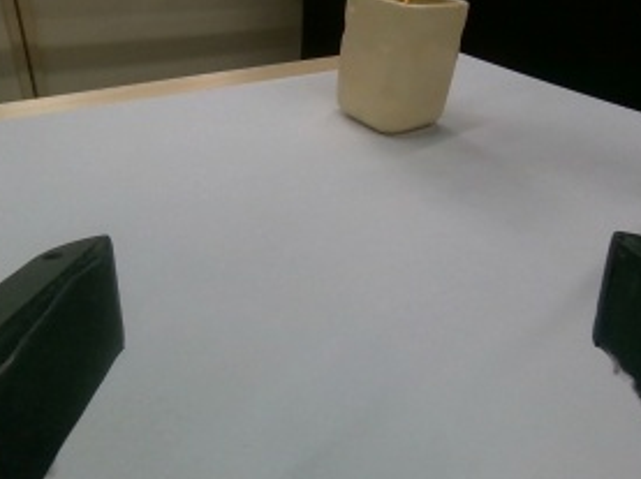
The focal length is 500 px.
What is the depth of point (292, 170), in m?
0.372
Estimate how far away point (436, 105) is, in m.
0.449
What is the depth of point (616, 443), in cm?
20.2
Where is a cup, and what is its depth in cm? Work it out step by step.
Position in the image: (396, 61)
Endpoints: (340, 52), (452, 67)
Size in pixels = sqrt((452 - 340)^2 + (67 - 52)^2) = 113 px
True size ≈ 9.7 cm
Distance = focal length * true size / size in pixels = 500 * 9.7 / 113 = 42.9 cm
